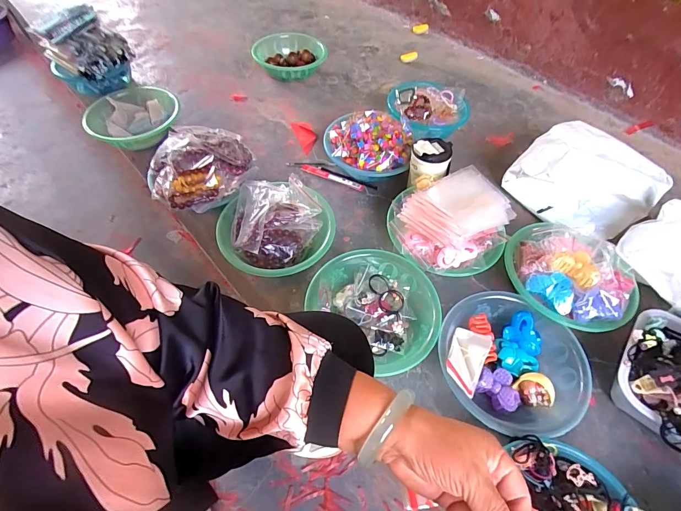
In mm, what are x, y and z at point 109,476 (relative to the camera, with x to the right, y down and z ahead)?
(-143, 136, 217)

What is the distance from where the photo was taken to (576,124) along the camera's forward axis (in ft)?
2.92

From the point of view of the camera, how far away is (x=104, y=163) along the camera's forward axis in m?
1.25

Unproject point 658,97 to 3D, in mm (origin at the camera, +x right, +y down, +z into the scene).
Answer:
(912, -453, 1007)

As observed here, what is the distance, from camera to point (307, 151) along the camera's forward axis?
0.99 m

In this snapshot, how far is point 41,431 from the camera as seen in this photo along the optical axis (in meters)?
0.19

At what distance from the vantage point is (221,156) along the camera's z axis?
0.78 metres

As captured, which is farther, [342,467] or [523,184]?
[523,184]

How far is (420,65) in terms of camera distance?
126.8 cm

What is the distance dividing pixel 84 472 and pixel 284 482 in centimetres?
57.9

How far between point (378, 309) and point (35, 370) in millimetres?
527

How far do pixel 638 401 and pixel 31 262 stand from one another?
0.77 metres

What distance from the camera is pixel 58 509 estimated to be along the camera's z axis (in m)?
0.19

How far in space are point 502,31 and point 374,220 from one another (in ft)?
2.96

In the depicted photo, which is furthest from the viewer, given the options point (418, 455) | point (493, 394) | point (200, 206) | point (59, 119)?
point (59, 119)

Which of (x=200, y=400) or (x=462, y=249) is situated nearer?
(x=200, y=400)

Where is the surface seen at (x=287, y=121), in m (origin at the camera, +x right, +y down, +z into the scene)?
(-0.161, -0.410, 1.071)

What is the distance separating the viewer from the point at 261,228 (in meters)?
0.71

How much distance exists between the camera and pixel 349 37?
143.0 centimetres

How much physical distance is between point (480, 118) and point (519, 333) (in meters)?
0.74

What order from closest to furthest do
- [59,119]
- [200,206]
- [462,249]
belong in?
[462,249], [200,206], [59,119]

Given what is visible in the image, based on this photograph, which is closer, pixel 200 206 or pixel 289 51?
pixel 200 206

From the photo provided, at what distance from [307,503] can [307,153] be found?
82.3 centimetres
